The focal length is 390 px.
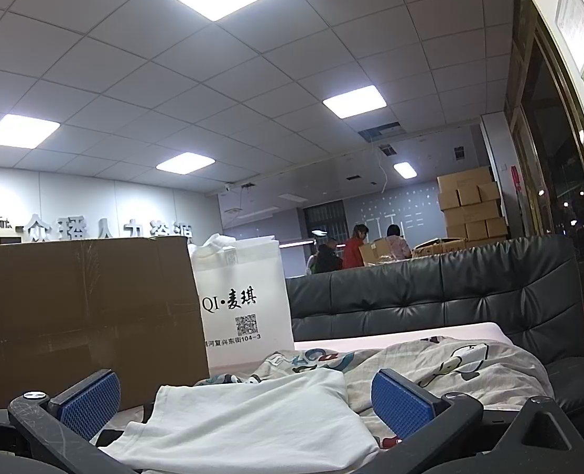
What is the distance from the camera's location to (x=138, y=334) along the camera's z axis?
57.6 cm

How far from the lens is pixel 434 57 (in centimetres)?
303.4

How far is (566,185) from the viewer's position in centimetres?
307.1

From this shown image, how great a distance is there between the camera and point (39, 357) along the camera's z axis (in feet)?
1.45

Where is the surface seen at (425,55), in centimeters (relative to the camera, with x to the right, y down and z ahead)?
(118.8, -158.6, 300.2)

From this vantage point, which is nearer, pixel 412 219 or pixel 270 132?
pixel 270 132

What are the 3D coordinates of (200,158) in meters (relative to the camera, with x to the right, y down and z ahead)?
(-1.102, -0.981, 4.646)

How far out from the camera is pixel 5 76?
2.03 m

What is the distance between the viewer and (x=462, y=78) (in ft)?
11.29

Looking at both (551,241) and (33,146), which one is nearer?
(551,241)

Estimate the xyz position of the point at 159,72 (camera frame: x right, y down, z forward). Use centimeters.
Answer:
(-97.3, -128.8, 268.4)

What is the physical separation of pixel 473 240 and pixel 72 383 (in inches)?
144.25

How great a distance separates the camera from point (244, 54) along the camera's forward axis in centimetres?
272.0

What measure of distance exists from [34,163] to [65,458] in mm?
4488

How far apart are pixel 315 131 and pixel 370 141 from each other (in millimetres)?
970

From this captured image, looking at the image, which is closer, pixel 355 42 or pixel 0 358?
pixel 0 358

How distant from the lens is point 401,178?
5.67m

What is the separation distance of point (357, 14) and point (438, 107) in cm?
210.2

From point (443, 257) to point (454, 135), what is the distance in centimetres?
393.1

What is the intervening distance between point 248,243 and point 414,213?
5225 mm

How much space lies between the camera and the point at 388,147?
5.23m

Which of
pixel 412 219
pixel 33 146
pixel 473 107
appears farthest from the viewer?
pixel 412 219

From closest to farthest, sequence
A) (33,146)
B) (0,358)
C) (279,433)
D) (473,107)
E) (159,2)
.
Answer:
1. (279,433)
2. (0,358)
3. (159,2)
4. (33,146)
5. (473,107)
